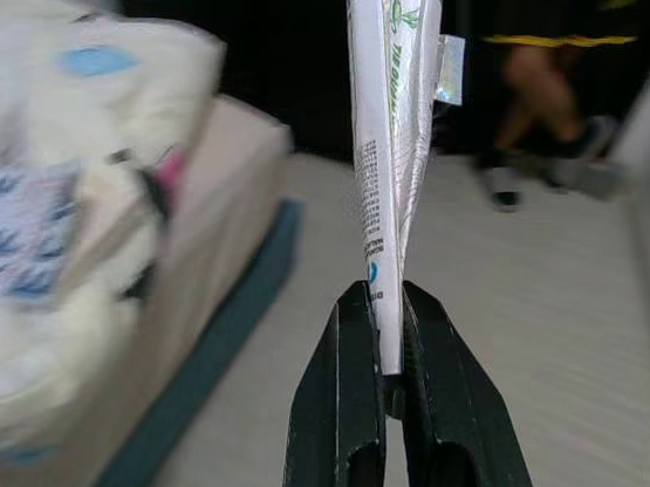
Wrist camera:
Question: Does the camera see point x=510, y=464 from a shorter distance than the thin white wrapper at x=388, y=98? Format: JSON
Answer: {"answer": true}

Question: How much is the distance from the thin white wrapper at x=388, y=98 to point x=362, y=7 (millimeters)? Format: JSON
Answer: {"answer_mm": 29}

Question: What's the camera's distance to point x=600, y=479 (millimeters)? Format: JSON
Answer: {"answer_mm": 890}

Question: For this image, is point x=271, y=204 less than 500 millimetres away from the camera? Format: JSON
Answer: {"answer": false}

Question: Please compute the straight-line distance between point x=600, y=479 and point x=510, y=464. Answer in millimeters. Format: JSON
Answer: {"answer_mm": 1056}

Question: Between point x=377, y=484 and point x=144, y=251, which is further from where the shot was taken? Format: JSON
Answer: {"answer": "point x=144, y=251"}

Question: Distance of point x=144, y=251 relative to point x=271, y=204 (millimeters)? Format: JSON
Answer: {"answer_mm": 374}

